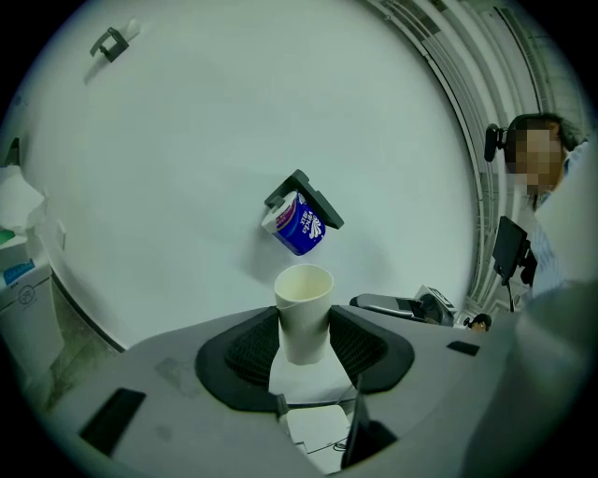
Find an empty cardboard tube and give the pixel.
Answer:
(305, 297)

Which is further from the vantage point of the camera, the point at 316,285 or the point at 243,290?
the point at 243,290

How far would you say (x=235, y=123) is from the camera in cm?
28.1

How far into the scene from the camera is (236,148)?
11.81 inches

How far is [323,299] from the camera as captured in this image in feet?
0.322

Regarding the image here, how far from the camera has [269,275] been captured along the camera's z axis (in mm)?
404

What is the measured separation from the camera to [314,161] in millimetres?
365

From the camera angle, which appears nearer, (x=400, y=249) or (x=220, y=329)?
(x=220, y=329)

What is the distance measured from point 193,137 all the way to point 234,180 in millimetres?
163

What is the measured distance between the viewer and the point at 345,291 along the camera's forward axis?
506 millimetres

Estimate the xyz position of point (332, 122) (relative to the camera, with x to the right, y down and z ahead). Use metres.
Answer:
(0.091, -0.349, 0.351)

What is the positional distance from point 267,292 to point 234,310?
0.126 m

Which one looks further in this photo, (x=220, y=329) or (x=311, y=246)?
(x=311, y=246)

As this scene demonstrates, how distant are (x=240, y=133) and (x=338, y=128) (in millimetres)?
285

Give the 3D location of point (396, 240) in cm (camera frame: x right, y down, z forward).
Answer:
(40.1, 1.0, 53.3)

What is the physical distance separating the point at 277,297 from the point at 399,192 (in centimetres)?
60.4

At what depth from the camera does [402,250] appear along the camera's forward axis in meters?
0.561

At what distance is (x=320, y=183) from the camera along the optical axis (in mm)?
386
